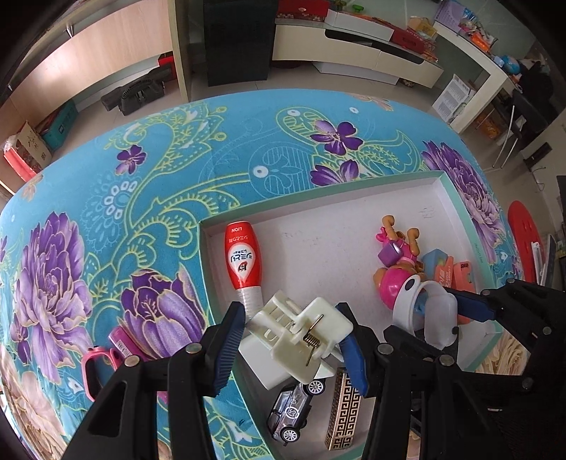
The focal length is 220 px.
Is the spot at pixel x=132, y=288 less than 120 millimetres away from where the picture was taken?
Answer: no
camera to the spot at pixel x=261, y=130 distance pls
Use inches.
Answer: 8.6 inches
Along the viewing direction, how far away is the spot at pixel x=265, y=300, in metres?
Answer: 0.170 metres
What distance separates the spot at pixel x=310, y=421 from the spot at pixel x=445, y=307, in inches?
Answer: 5.6 inches
